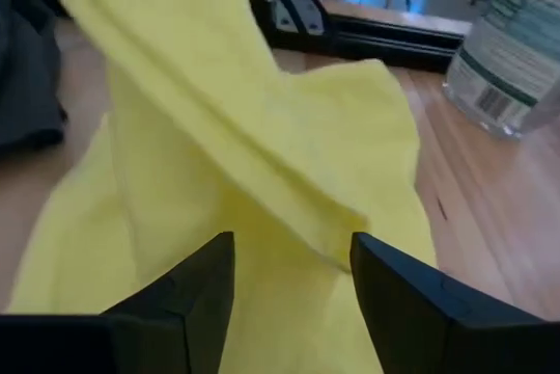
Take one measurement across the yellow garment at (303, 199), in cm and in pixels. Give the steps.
Actual size ≈ 22.2 cm
Edges: (84, 158), (426, 223)
Size in pixels = √((426 − 84)² + (223 − 158)²) = 348 px
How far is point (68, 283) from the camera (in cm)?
16.4
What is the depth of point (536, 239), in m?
0.224
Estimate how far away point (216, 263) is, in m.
0.082
